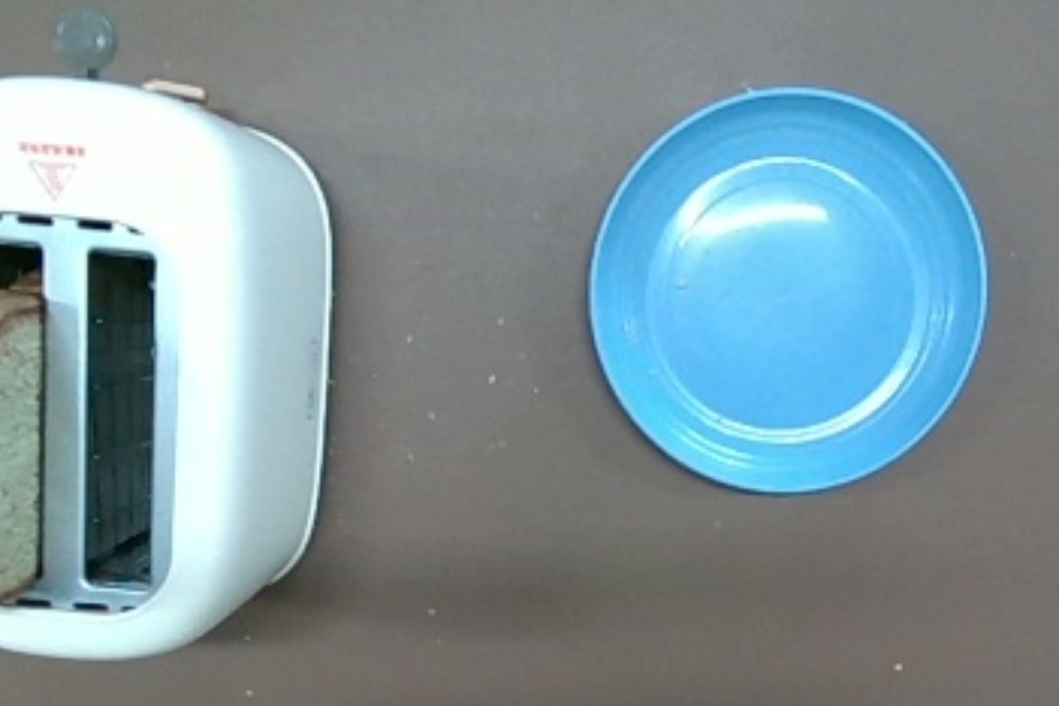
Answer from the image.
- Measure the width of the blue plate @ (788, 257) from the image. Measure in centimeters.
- That'd be about 19.6 centimeters.
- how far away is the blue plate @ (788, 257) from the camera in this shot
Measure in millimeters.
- Estimated at 596 millimeters.
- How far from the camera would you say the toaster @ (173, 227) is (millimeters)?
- Approximately 432 millimeters.
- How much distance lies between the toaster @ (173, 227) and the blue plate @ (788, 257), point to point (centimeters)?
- Around 30.0 centimeters, point to point.
